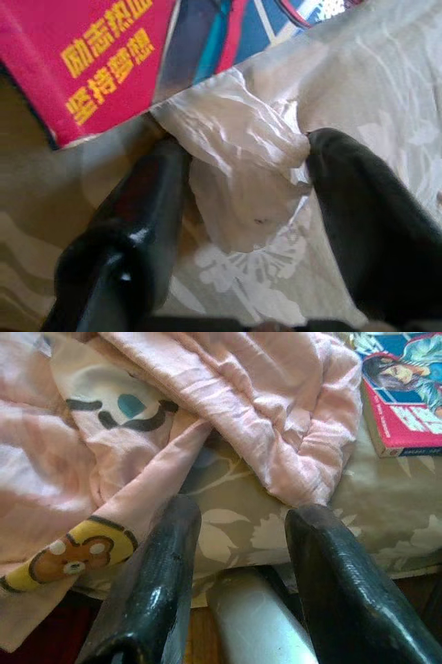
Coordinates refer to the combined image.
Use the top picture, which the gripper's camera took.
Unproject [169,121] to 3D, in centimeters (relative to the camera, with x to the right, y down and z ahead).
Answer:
(-1.6, -1.4, 8.9)

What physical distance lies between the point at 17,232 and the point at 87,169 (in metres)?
0.02

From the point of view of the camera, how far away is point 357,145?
0.08 meters

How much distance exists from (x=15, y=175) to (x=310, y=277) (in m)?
0.12

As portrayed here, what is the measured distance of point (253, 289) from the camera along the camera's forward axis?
113 mm

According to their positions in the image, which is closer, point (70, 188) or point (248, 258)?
point (70, 188)

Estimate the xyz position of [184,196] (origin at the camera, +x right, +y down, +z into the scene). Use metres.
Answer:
(-0.011, 0.010, 0.089)

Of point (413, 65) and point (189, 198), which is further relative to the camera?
point (413, 65)

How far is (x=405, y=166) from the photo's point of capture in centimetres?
15.6

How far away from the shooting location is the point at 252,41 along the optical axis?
82 millimetres

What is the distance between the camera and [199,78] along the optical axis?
7.4 centimetres

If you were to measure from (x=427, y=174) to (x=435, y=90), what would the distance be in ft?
0.16

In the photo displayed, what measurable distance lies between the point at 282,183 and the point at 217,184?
21 mm

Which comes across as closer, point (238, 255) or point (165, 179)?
point (165, 179)

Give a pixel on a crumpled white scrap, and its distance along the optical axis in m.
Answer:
(238,156), 0.088 m

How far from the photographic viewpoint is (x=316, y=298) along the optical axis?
13.0 cm

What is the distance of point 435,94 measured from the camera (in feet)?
0.51

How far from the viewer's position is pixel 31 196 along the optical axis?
0.246ft
